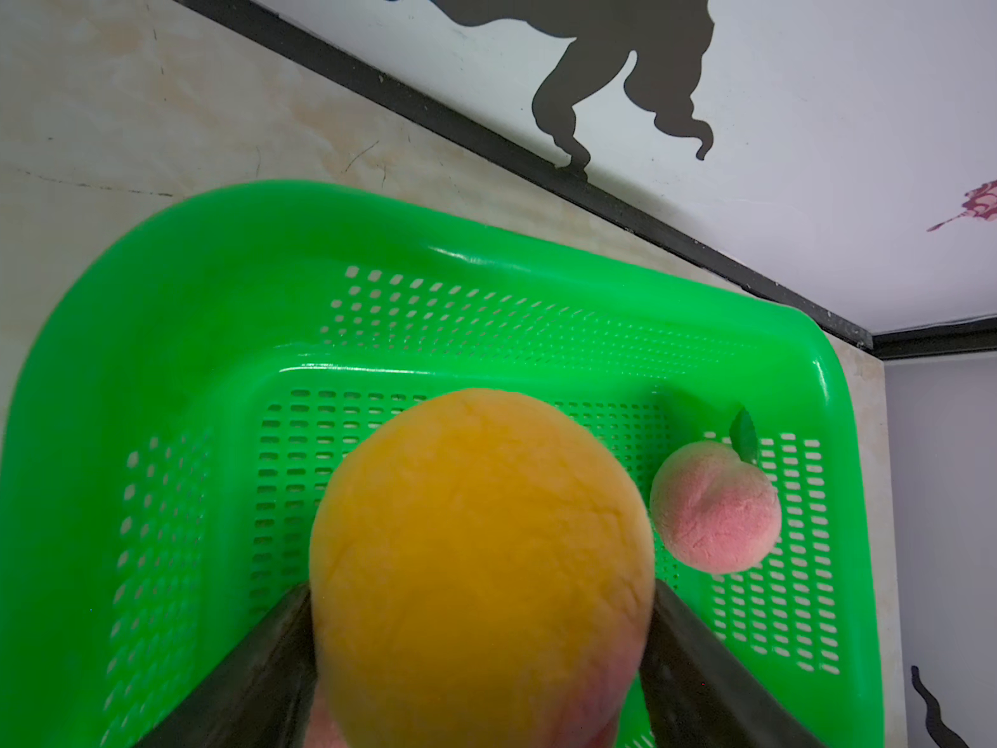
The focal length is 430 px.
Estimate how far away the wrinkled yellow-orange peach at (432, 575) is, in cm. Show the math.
Physical size ≈ 6.3 cm
Endpoints: (310, 575), (653, 575)
Apparent size = 653 - 310 = 343 px
Depth = focal length × physical size / apparent size = 430 × 6.3 / 343 = 7.9 cm
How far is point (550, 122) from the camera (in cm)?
28.1
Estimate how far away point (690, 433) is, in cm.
31.6
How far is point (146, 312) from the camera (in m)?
0.097
